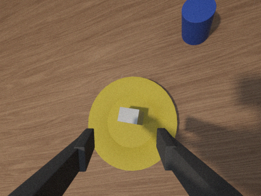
From the plate @ column 129, row 137 to the block @ column 131, row 116 it is 5.4 cm.
The photo places the point at column 243, row 21 at a depth of 28.0 cm.
The distance from the camera to the cylinder @ column 197, row 20 is 23.6 cm.
Between the block @ column 131, row 116 and the point at column 71, row 80, the one that comes first in depth is the block @ column 131, row 116.
The distance separating the point at column 64, row 13 and the point at column 71, row 80 is roughly 19.1 cm.
In camera coordinates, the plate @ column 129, row 137 has a depth of 29.3 cm.
From the lens, the point at column 58, row 149 is about 33.7 cm away.
The distance between the lens and the point at column 153, row 3 is 34.2 cm.
